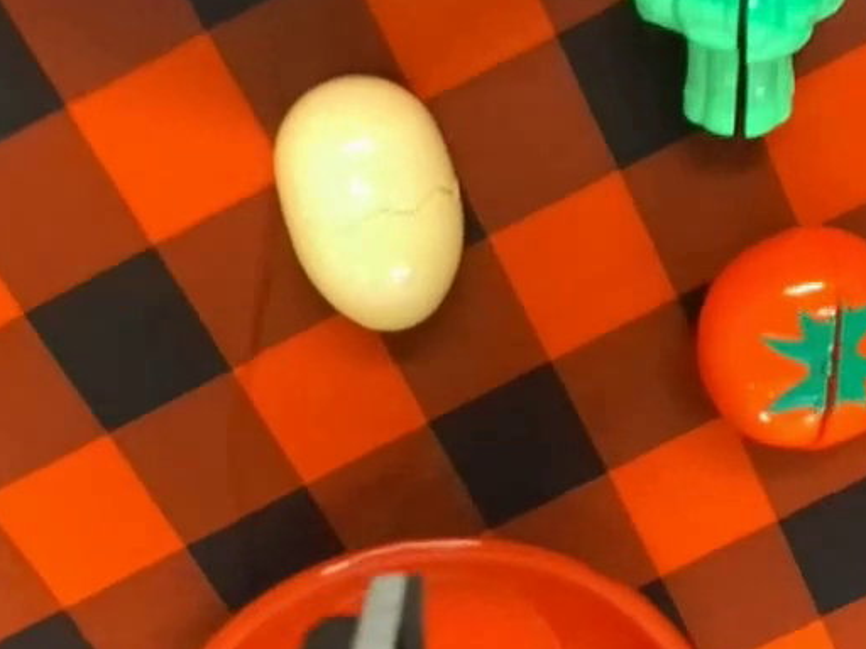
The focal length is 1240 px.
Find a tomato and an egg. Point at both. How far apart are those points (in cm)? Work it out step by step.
Tomato: pixel (805, 323), depth ≈ 32.2 cm
Egg: pixel (369, 196), depth ≈ 29.1 cm
Offset in the image plane ≈ 11.2 cm
Depth offset = 32.2 - 29.1 = 3.1 cm
Distance = √(offset in the image plane² + depth offset²) = √(11.2² + 3.1²) = 11.6 cm
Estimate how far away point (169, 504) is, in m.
0.359
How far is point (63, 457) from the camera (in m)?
0.350
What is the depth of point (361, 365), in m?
0.351
